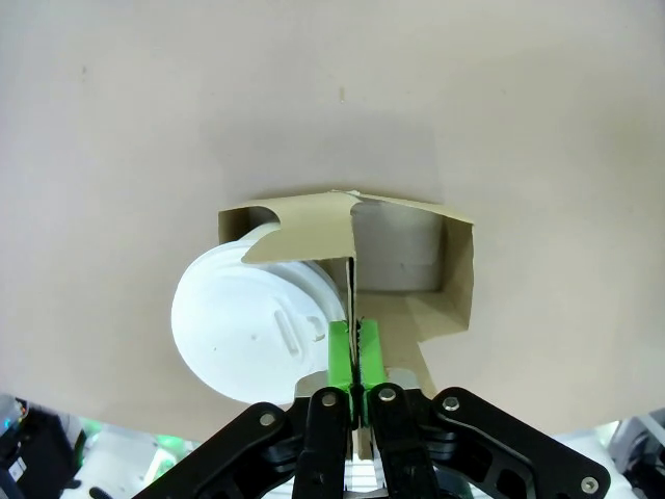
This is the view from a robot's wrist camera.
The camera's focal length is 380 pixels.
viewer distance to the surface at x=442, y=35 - 28.9 centimetres.
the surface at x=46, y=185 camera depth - 33.2 centimetres.
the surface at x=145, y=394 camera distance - 39.1 centimetres.
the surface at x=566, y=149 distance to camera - 30.8 centimetres.
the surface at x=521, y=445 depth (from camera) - 8.4 centimetres.
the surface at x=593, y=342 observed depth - 35.8 centimetres.
